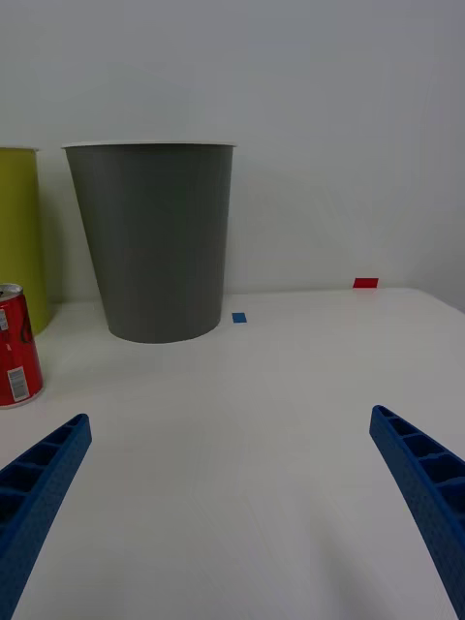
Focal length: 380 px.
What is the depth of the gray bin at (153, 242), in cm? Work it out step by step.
Physical span ≈ 22.8 cm
Opposite edges: (148, 142), (148, 343)
Span in the image = 343 − 142 = 201 px
Distance = focal length × physical span ÷ span in the image = 380 × 22.8 ÷ 201 = 43.1 cm
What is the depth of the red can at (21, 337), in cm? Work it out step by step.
Physical span ≈ 10.7 cm
Opposite edges: (21, 287), (21, 403)
Span in the image = 403 − 287 = 116 px
Distance = focal length × physical span ÷ span in the image = 380 × 10.7 ÷ 116 = 35.1 cm
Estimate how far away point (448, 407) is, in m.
0.347
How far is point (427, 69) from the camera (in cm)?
53.8
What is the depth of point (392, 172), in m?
0.594
